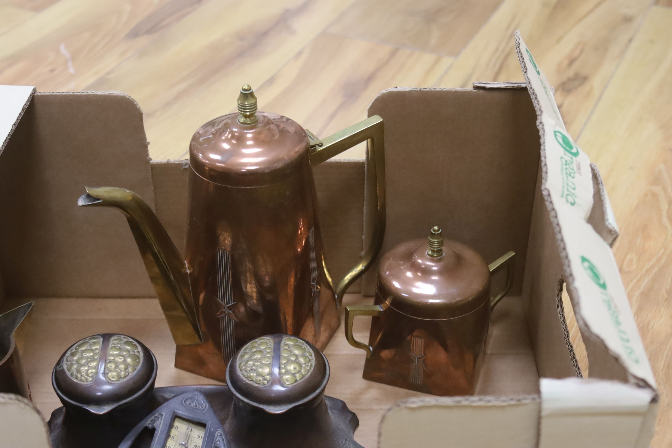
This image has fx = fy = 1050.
The distance between the camera and the bronze lidded jar located at (430, 316) comes out to 35.7 inches.
The copper coffee pot located at (249, 235) appears at a camera distance of 34.3 inches.
In this photo, of point (660, 229) and point (216, 177), the more distant one is point (660, 229).
Seen from the camera, point (417, 188) lies at a depth of 41.3 inches.
Point (93, 108) has a depth from the camera of 39.2 inches.
The bronze lidded jar located at (430, 316) and the copper coffee pot located at (249, 235) sit about 6.8 inches from each other.
